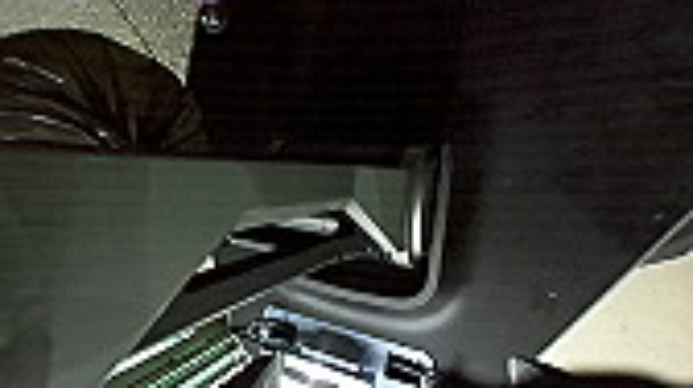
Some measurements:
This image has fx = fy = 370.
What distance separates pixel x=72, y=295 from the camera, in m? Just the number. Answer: 0.104
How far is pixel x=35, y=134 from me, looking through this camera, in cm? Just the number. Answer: 23.0
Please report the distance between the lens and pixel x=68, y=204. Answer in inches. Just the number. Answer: 3.9
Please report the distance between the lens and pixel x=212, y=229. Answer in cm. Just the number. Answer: 14.4
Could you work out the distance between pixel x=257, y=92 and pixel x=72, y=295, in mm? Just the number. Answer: 447
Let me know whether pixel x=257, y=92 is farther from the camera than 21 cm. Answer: Yes
